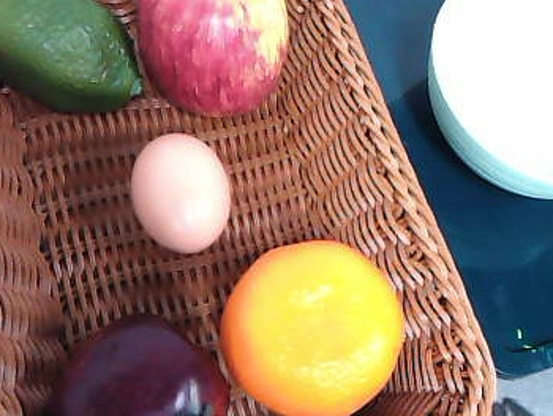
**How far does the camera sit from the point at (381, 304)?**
Looks like 291 millimeters.

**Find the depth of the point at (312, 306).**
The depth is 285 millimeters.

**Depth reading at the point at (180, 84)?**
346 millimeters.

